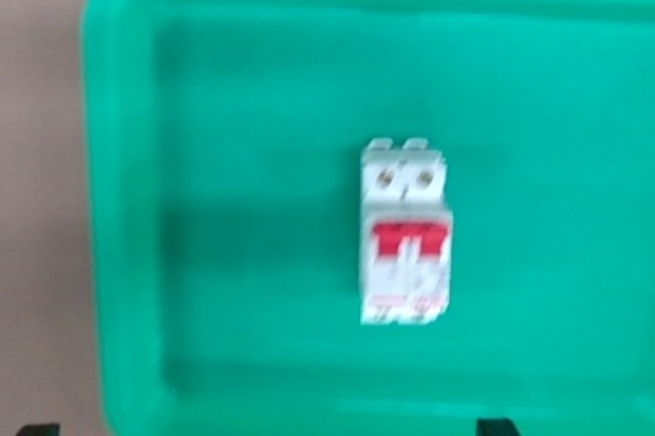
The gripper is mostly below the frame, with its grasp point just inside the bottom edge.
lateral offset of the breaker from the gripper fingers?
Answer: Right 50 millimetres
I need the offset from my fingertips to the green tray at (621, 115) along my own left/right, up/down and forward/back axes.
Answer: Right 163 millimetres, up 69 millimetres, forward 189 millimetres
Teleop check — nudging the hand 300 millimetres forward, would it still be short of the breaker? Reply YES or NO.
Answer: NO
